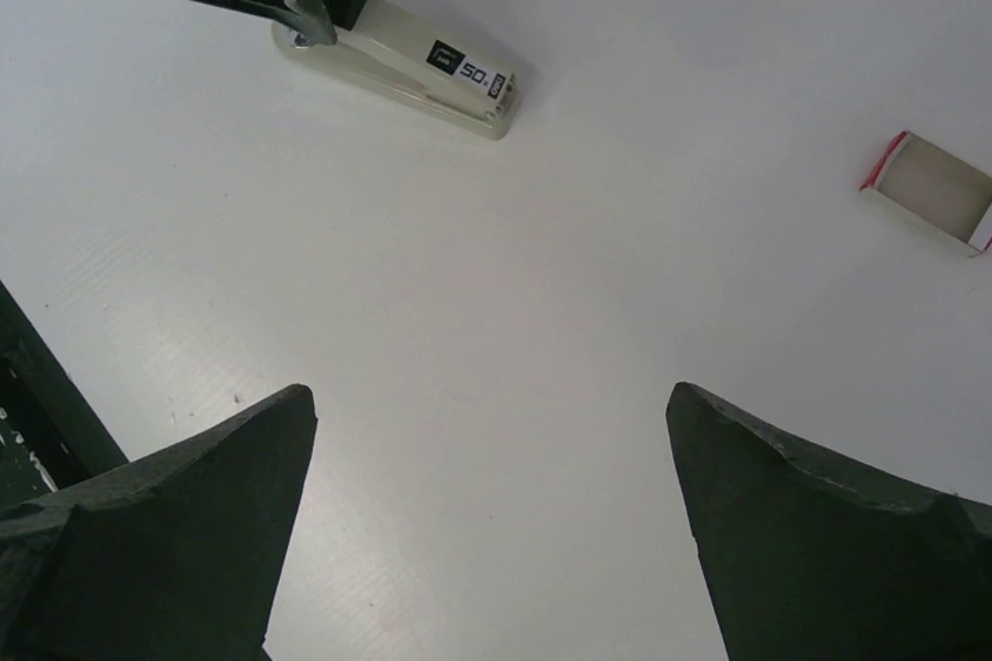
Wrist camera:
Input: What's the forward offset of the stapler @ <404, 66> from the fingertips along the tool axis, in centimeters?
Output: 21.2 cm
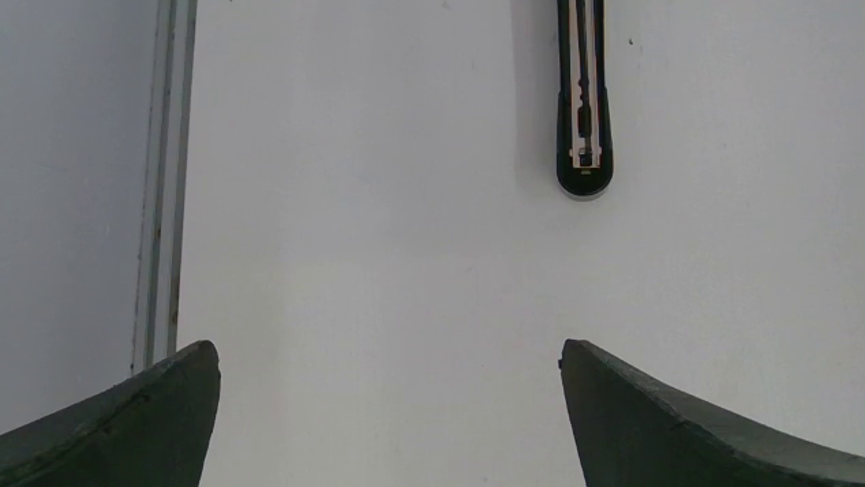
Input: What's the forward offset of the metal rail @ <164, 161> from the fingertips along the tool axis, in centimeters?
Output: 25.3 cm
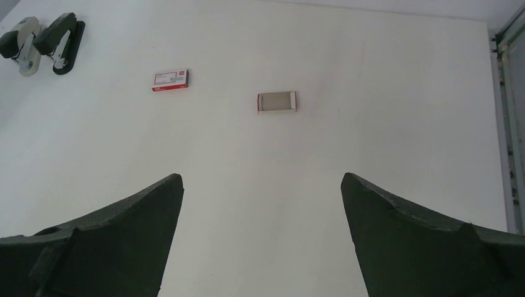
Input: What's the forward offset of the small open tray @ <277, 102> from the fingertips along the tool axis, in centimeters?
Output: 27.9 cm
